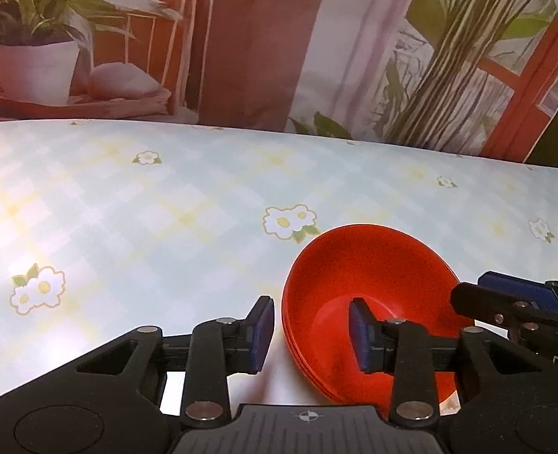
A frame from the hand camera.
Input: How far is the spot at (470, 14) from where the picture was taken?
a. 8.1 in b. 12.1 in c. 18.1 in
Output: b.
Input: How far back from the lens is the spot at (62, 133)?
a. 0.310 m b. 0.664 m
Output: a.
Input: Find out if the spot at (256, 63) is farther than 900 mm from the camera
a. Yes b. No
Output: b.
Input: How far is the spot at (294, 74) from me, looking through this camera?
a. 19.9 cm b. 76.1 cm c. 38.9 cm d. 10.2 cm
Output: c.
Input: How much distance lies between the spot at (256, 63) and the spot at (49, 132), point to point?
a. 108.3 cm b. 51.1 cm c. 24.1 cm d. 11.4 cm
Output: c.
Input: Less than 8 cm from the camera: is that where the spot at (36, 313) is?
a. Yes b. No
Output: b.
